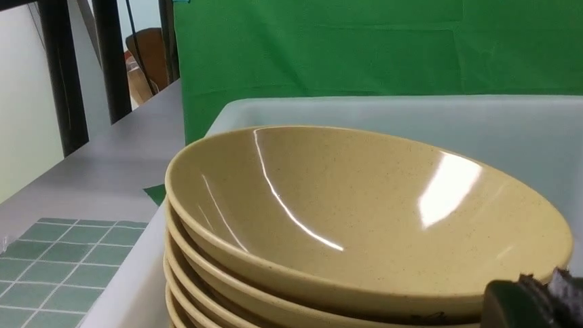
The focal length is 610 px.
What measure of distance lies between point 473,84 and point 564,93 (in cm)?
8.8

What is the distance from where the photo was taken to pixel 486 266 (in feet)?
1.129

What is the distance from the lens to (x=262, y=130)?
1.363ft

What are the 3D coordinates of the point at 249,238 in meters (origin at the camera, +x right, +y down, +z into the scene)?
(-0.026, 0.046, 0.376)

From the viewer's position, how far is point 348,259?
39.4cm

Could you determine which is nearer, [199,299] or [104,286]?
[199,299]

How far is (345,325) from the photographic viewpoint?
0.813 feet

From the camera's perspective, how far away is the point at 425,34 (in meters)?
0.606

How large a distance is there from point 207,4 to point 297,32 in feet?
0.318

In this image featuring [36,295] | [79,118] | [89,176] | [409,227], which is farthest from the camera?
[79,118]

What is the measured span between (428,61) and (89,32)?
0.771 meters

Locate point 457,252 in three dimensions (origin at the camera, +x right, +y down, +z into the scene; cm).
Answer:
(10.0, 5.4, 36.7)

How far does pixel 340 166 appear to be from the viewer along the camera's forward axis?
42.9cm

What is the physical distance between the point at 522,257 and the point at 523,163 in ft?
0.947

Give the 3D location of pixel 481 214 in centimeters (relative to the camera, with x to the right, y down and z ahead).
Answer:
(11.6, 3.1, 37.1)

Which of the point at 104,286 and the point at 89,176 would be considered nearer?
the point at 104,286

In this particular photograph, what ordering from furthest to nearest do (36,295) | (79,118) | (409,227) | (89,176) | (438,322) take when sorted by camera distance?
(79,118) > (89,176) > (36,295) > (409,227) > (438,322)

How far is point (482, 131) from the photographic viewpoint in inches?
23.13

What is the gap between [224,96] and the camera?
0.664 metres

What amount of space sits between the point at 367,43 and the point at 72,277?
0.362 m

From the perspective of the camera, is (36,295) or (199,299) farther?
(36,295)

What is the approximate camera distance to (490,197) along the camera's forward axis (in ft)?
1.227

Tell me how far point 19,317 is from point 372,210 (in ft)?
1.022
